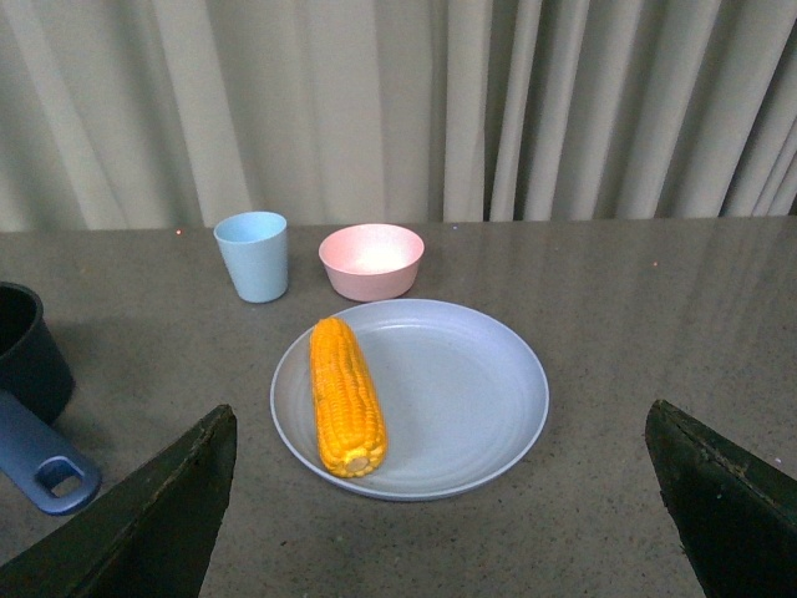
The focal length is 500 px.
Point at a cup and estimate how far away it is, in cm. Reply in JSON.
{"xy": [244, 256], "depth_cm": 50.3}
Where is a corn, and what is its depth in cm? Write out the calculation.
Location: (350, 422)
Opposite edges: (314, 400), (376, 394)
Apparent size = √((376 − 314)² + (400 − 394)²) = 62 px
Actual size ≈ 4.6 cm
Depth = focal length × actual size ÷ apparent size = 500 × 4.6 ÷ 62 = 37.1 cm
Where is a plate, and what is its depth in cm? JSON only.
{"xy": [461, 383], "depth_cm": 42.8}
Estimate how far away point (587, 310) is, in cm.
52.6
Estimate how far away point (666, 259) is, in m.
0.619
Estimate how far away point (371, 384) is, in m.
0.386
